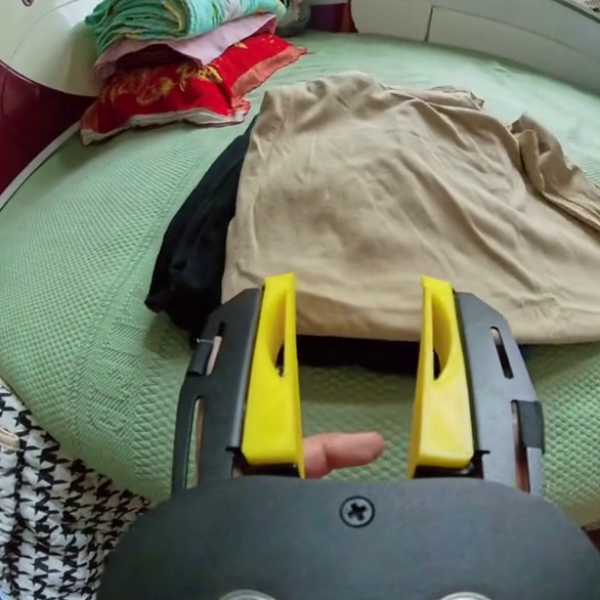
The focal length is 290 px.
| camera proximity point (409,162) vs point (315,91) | Point (409,162). |
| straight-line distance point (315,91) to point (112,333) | 25.3 cm. |
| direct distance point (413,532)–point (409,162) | 20.2 cm. |
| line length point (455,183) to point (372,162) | 6.6 cm. |
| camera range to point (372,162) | 17.4 cm. |
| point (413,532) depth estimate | 4.1 cm. |
